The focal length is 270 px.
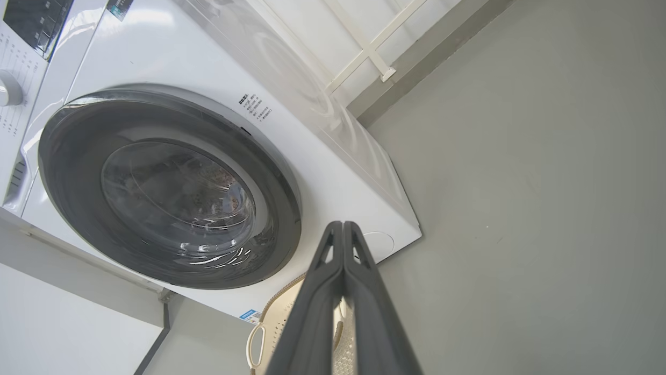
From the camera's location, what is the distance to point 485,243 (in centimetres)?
49.2

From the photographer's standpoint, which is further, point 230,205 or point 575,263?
point 230,205

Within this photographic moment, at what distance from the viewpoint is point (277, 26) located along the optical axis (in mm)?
1041

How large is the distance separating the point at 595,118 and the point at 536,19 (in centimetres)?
52.8

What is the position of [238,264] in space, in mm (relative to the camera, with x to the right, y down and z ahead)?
(-209, 170, 582)

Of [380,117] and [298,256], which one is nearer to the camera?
[298,256]

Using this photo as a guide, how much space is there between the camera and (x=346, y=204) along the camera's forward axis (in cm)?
52.5

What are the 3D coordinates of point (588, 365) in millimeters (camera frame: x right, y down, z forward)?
(310, 216, 299)

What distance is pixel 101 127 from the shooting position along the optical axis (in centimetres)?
38.9

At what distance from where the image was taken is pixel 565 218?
416 millimetres

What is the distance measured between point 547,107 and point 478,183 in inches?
8.99

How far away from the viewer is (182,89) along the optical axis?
38.7cm

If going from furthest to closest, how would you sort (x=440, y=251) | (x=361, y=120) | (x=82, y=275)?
(x=82, y=275) > (x=361, y=120) > (x=440, y=251)

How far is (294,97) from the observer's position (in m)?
0.470

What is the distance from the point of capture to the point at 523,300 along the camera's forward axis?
0.393 metres

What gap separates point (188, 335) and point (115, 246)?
0.942 meters

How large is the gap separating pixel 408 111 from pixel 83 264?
76.94 inches

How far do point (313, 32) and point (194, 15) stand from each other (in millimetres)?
822

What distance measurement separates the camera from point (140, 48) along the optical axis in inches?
13.97

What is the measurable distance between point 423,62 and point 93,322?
2083mm

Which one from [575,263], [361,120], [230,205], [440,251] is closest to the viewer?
[575,263]

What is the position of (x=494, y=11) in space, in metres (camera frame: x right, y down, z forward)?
(0.614, -0.670, 0.965)

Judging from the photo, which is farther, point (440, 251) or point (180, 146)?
point (440, 251)
